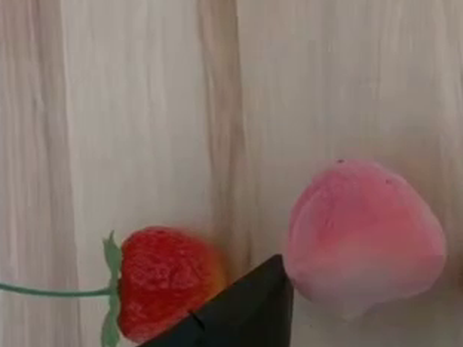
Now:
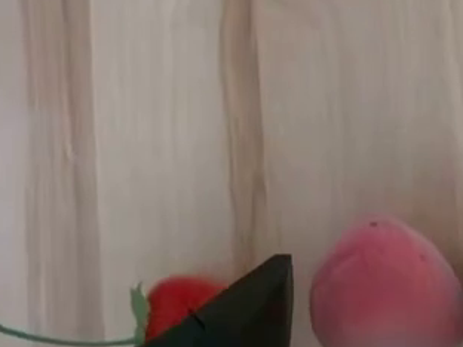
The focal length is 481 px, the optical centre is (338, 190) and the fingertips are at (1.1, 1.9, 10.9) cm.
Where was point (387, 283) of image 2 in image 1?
[361, 219]
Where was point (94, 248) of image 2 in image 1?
[66, 199]
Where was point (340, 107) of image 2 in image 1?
[321, 53]
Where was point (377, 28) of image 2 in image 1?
out of view
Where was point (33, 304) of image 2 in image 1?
[4, 256]
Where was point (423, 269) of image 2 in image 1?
[399, 206]
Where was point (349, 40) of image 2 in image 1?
out of view
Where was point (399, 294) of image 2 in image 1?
[375, 231]
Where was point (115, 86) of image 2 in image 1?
[85, 30]
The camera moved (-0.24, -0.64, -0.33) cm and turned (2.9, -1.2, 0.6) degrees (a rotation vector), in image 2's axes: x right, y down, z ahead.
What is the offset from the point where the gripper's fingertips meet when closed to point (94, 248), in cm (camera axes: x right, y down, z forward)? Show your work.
Match in image 1: (66, 199)
Lens distortion: small
Corrected for the turn = (66, 199) rotated by (-2.9, 1.2, -0.6) degrees = (79, 226)
Parallax in y = 226 - 248 = -22 px
Pixels from centre = 226 - 190 = 36 px
Depth = (focal length · move down - pixels from centre · move ahead) / parallax = (481 · (-0.64) - 36 · (-0.33)) / (-22) = (-307.84 - (-11.88)) / (-22) = -295.96 / (-22) = 13.5 cm
Right of the camera = (x - centre x) · depth / focal length = (94 - 338) · 13.5 / 481 = -6.8 cm
Down from the camera = (y - centre y) · depth / focal length = (248 - 190) · 13.5 / 481 = 1.6 cm
Offset = (right, down, depth) - fingertips = (-6.8, 1.6, 13.5) - (1.1, 1.9, 10.9) = (-7.9, -0.3, 2.6) cm
Between the fingers? no
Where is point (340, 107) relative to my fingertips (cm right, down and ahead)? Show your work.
Match in image 1: (321, 53)
Lens distortion: small
Corrected for the turn = (321, 53) rotated by (-2.9, 1.2, -0.6) degrees = (330, 79)
Parallax in y = 79 - 107 = -28 px
Pixels from centre = 79 - 190 = -111 px
Depth = (focal length · move down - pixels from centre · move ahead) / parallax = (481 · (-0.64) - (-111) · (-0.33)) / (-28) = (-307.84 - 36.63) / (-28) = -344.47 / (-28) = 12.3 cm
Right of the camera = (x - centre x) · depth / focal length = (340 - 338) · 12.3 / 481 = 0.1 cm
Down from the camera = (y - centre y) · depth / focal length = (107 - 190) · 12.3 / 481 = -2.1 cm
Offset = (right, down, depth) - fingertips = (0.1, -2.1, 12.3) - (1.1, 1.9, 10.9) = (-1.0, -4.0, 1.4) cm
Between the fingers? no
